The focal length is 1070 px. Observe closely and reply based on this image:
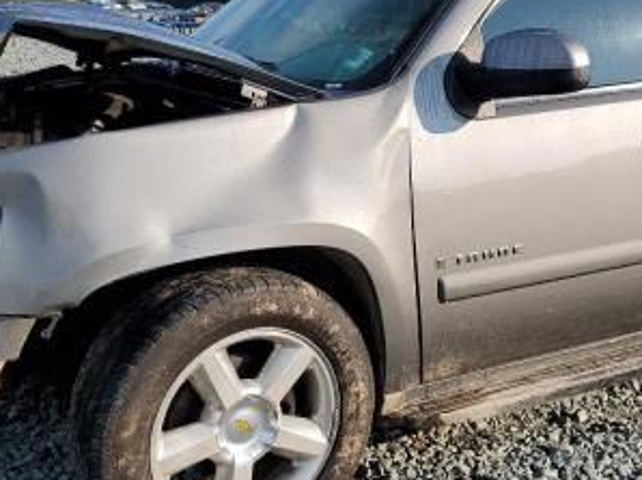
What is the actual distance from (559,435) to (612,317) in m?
0.51

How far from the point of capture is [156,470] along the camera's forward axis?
9.65 feet

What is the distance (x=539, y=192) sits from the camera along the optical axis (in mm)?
3281

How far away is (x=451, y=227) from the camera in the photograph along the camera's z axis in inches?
125

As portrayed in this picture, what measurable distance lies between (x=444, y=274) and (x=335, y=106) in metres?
0.60

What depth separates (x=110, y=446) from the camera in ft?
9.30

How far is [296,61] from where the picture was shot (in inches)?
142

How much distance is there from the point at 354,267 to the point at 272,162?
0.41m

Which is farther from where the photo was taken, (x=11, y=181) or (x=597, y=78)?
(x=597, y=78)

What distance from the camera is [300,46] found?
368 cm

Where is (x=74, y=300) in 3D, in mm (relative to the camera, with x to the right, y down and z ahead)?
(-629, 154, 2810)

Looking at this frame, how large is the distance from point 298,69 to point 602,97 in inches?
39.2

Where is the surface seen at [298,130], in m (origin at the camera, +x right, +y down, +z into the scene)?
(-0.06, -0.31, 3.03)

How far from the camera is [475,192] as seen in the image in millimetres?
3193

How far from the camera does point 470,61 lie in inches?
127

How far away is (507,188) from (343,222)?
55 centimetres

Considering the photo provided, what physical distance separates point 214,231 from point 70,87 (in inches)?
44.0

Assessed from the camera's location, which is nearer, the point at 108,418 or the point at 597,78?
the point at 108,418

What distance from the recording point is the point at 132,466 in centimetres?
288

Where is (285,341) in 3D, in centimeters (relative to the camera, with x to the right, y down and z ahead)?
(-10, 29, 306)
